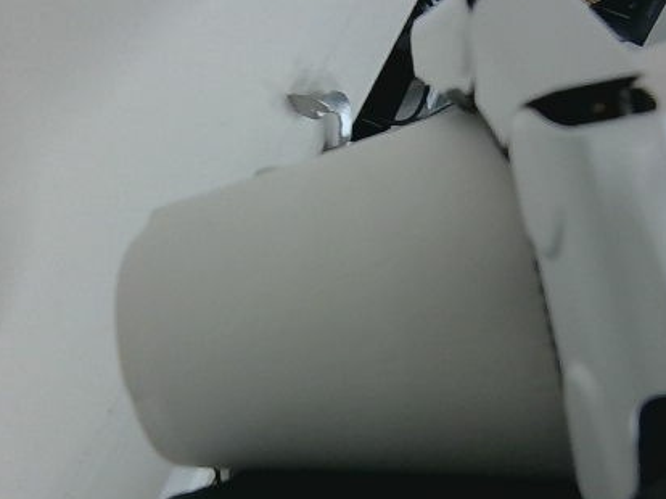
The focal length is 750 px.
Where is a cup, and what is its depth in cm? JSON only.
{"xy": [337, 338], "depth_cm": 11.1}
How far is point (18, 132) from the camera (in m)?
0.222
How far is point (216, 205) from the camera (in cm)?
13.0
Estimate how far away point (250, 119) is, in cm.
38.0
